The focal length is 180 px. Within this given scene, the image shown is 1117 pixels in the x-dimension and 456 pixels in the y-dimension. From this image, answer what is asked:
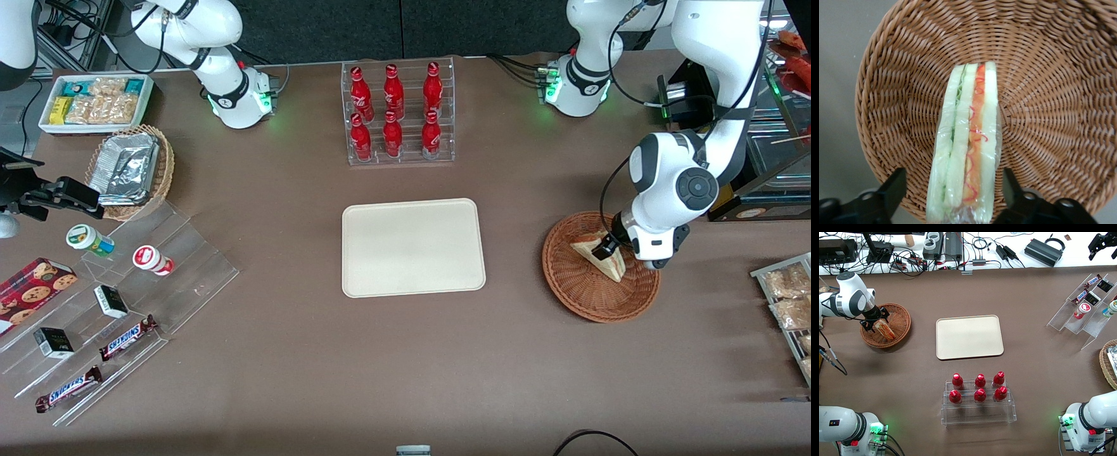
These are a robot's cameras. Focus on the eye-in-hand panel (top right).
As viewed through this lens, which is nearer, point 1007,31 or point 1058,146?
point 1007,31

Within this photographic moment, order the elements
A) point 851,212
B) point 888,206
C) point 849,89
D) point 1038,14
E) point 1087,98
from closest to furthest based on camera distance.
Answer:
point 851,212 < point 888,206 < point 1038,14 < point 1087,98 < point 849,89

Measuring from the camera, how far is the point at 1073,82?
0.21m

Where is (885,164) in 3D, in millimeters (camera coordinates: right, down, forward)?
(-97, 58, 209)

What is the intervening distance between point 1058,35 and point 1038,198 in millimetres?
169

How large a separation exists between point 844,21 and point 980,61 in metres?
0.18

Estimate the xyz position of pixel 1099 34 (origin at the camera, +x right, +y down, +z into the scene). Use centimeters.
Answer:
(11.9, -7.3, 16.4)

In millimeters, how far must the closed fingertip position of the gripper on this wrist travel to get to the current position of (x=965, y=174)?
33

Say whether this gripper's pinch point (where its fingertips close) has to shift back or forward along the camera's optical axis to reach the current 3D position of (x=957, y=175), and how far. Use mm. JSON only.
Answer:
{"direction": "back", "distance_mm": 31}

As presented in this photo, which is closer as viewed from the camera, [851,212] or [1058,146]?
[851,212]

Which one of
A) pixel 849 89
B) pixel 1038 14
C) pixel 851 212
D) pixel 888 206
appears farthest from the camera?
pixel 849 89

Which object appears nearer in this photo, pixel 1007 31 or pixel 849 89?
pixel 1007 31

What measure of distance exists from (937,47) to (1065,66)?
0.15m

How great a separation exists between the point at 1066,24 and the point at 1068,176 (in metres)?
0.17

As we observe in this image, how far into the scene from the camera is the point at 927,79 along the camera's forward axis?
21.9 centimetres

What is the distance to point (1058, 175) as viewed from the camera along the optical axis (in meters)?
0.23

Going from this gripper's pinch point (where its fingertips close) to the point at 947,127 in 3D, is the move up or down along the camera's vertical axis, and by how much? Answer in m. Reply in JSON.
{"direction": "up", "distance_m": 0.041}

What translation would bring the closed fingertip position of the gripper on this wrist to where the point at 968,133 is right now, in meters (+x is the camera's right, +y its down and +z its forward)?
(0.011, -0.037, -0.017)

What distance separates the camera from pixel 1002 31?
7.91 inches

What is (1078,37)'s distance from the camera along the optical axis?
18.0 centimetres

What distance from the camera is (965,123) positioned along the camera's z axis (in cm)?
15.1

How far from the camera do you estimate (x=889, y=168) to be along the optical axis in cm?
21.2

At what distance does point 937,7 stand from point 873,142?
157mm

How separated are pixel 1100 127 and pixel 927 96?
0.662 feet

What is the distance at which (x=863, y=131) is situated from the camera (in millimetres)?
194

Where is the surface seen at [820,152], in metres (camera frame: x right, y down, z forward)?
(-0.220, 0.057, 0.267)

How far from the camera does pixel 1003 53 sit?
0.21 metres
